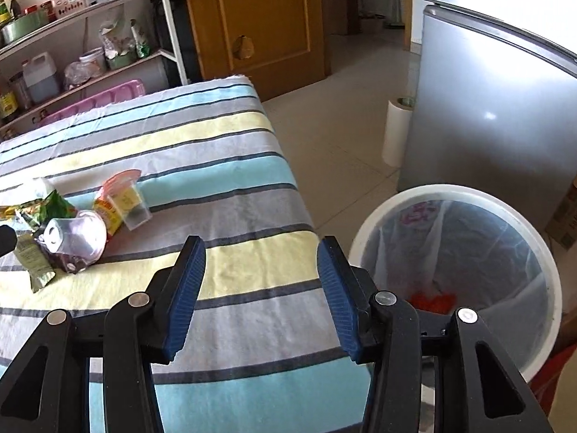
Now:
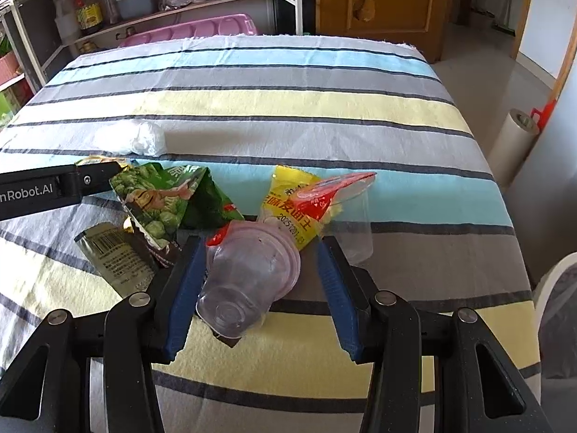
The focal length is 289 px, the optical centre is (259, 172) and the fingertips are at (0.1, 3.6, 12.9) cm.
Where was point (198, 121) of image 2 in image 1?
[74, 173]
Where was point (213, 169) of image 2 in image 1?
[77, 198]
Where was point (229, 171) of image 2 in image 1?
[85, 197]
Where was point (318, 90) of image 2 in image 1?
[150, 133]
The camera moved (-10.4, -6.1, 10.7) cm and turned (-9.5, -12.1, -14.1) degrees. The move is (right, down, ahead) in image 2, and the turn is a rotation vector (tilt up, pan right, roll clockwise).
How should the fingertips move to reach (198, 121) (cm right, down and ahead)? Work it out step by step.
Same point in image 1: (74, 173)
Lens distortion: too large to triangulate
Depth ≈ 25.3 cm
Right of the camera = (x - centre x) · depth / focal length = (198 - 259) · 25.3 / 289 = -5.3 cm
Down from the camera = (y - centre y) · depth / focal length = (121 - 172) · 25.3 / 289 = -4.5 cm
From the fingertips = (right, down, depth) - fingertips = (-5.3, -4.5, 25.3) - (0.1, 3.6, 12.9) = (-5.4, -8.1, 12.4) cm
Between the fingers? no
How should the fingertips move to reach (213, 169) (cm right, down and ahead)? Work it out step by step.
Same point in image 1: (77, 198)
Lens distortion: too large to triangulate
Depth ≈ 21.1 cm
Right of the camera = (x - centre x) · depth / focal length = (213 - 259) · 21.1 / 289 = -3.4 cm
Down from the camera = (y - centre y) · depth / focal length = (169 - 172) · 21.1 / 289 = -0.2 cm
From the fingertips = (right, down, depth) - fingertips = (-3.4, -0.2, 21.1) - (0.1, 3.6, 12.9) = (-3.5, -3.8, 8.2) cm
Between the fingers? no
